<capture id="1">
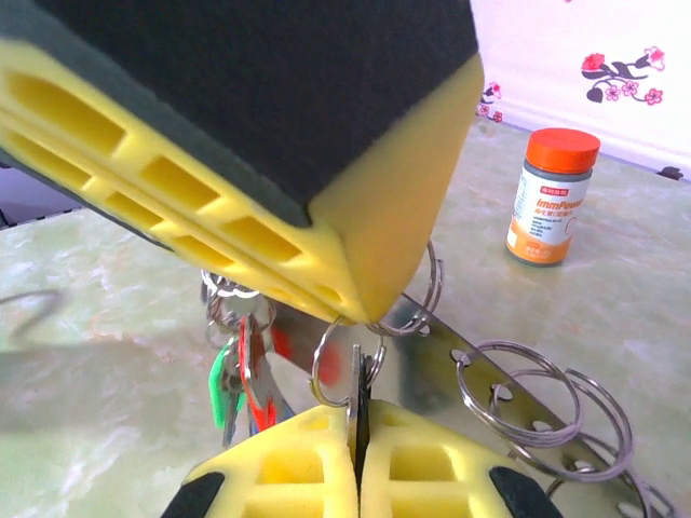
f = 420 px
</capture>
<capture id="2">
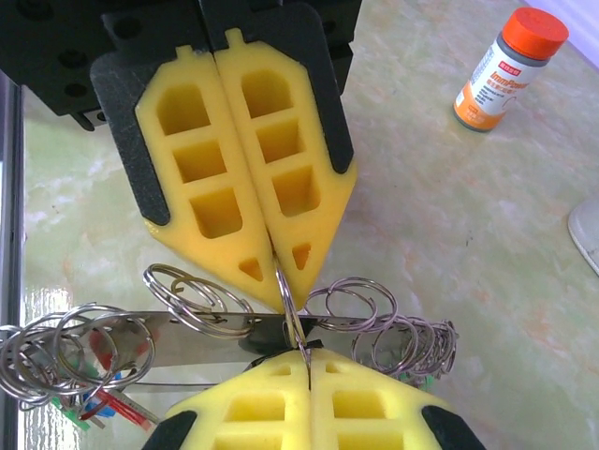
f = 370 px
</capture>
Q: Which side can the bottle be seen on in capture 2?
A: Right.
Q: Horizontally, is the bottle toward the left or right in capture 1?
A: Right.
